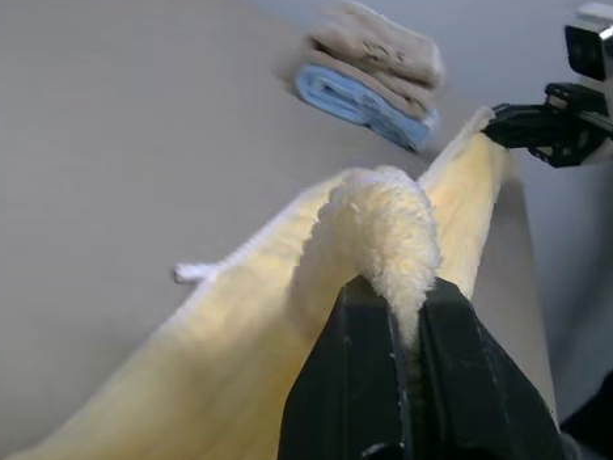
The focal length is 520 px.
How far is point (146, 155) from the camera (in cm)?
35.2
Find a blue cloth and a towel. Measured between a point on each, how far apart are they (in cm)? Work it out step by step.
Blue cloth: pixel (329, 91), depth ~ 55.6 cm
Towel: pixel (358, 34), depth ~ 55.5 cm
Gap in the image plane ~ 6.9 cm
Depth gap = 55.6 - 55.5 = 0.1 cm
Distance = sqrt(gap in the image plane**2 + depth gap**2) = sqrt(6.9**2 + 0.1**2) = 6.9 cm
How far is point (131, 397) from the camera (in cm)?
20.1
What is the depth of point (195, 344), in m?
0.229
